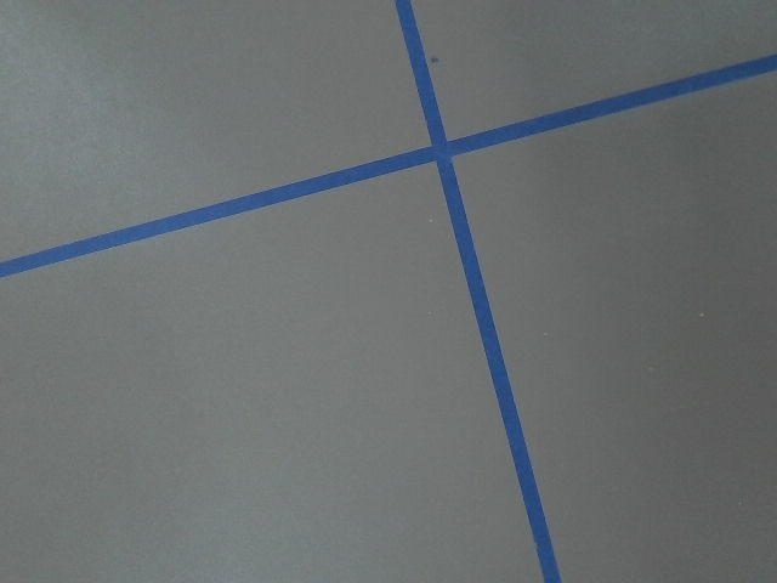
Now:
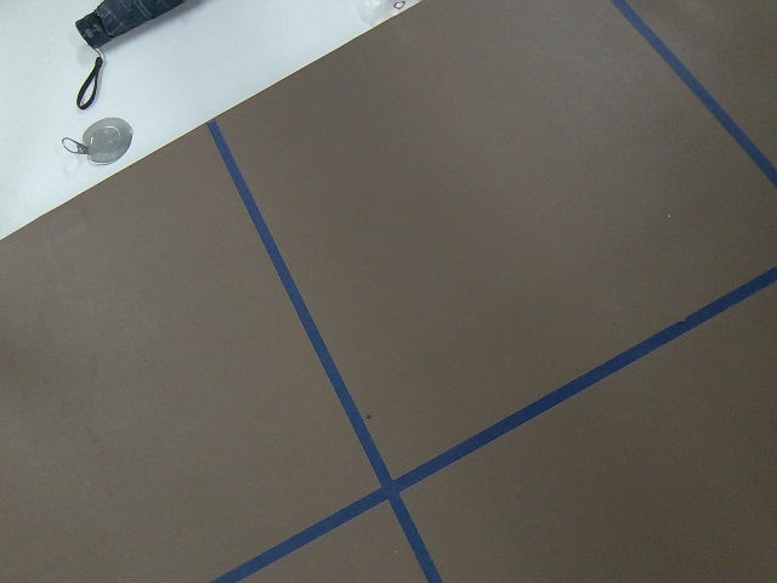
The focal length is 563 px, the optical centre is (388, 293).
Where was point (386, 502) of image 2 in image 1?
[433, 163]
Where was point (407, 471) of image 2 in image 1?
[467, 135]
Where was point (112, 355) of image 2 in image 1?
out of view
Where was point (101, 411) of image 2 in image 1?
out of view
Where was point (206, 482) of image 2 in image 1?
[216, 95]
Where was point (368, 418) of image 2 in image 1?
[434, 62]
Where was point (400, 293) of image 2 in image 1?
out of view
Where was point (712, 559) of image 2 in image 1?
out of view
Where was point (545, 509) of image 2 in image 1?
[619, 211]
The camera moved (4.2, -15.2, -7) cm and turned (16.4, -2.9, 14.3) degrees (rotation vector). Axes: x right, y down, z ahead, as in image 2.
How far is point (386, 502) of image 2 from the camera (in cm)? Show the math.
Same point in image 1: (433, 163)
Lens distortion: small
With the camera's turn undone = (433, 163) rotated by (-16.4, 2.9, -14.3) degrees = (447, 314)
Shift in y = 314 − 502 = -188 px
Pixels from centre = 314 − 293 = 21 px
Depth = (focal length × move down − pixels from centre × move ahead) / shift = (563 × (-15.2) − 21 × (-7)) / (-188) = (-8557.6 − (-147)) / (-188) = -8410.6 / (-188) = 44.7 cm
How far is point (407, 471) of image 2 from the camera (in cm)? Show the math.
Same point in image 1: (467, 135)
Lens distortion: small
With the camera's turn undone = (467, 135) rotated by (-16.4, 2.9, -14.3) degrees = (472, 281)
Shift in y = 281 − 471 = -190 px
Pixels from centre = 281 − 293 = -12 px
Depth = (focal length × move down − pixels from centre × move ahead) / shift = (563 × (-15.2) − (-12) × (-7)) / (-190) = (-8557.6 − 84) / (-190) = -8641.6 / (-190) = 45.5 cm
